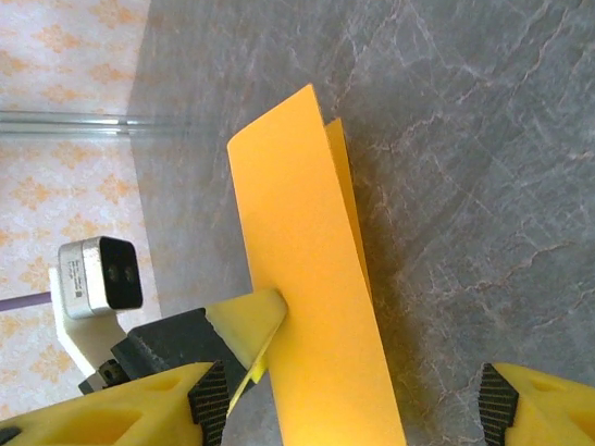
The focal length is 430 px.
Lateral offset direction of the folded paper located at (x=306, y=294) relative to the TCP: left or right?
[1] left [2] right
[1]
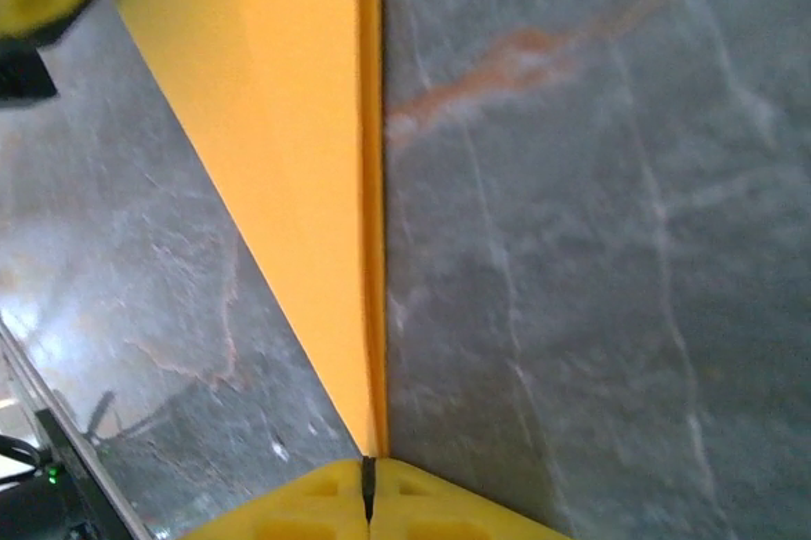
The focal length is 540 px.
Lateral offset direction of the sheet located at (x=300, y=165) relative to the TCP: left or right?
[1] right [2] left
[2]
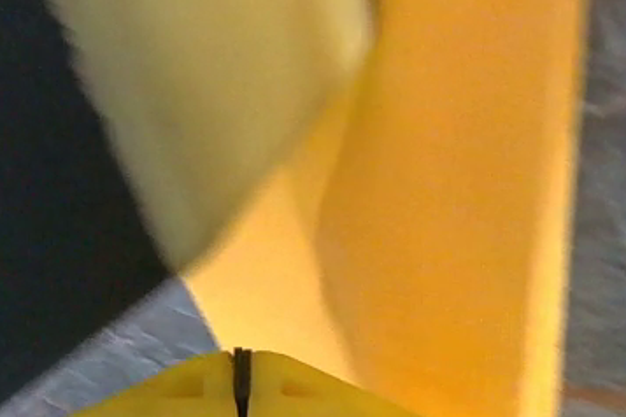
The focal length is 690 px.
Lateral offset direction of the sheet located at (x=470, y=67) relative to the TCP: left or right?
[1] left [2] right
[2]
